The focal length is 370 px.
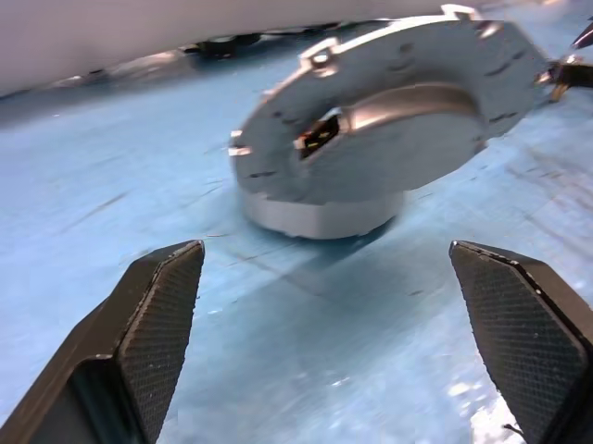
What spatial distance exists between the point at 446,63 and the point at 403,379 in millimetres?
100

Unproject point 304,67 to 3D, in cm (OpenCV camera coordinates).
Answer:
(0.2, -3.8, 8.6)

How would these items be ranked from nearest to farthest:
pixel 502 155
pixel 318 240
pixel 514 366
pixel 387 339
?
pixel 514 366 < pixel 387 339 < pixel 318 240 < pixel 502 155

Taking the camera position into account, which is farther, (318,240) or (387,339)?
(318,240)

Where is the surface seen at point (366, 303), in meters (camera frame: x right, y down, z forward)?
(0.029, 0.032, 0.151)

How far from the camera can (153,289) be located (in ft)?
0.234

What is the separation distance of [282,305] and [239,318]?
1.8 centimetres

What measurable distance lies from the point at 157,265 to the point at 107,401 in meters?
0.028

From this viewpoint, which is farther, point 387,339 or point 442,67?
point 387,339

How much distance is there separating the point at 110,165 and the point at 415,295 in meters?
0.239

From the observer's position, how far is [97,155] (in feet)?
0.952

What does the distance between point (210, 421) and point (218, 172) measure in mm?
168

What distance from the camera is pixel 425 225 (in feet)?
0.619

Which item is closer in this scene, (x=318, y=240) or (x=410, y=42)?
(x=410, y=42)

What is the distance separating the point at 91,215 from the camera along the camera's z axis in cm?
22.1

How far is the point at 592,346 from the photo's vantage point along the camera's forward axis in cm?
5.8

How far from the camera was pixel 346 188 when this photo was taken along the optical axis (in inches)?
5.15

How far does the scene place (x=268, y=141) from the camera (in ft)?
0.350

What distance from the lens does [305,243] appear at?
183 mm

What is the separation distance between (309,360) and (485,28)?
115mm

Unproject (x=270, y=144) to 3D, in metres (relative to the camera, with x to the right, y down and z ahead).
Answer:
(-0.008, -0.025, 0.108)

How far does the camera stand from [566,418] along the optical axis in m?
0.062

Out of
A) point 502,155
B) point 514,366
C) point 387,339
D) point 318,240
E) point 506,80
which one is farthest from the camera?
point 502,155
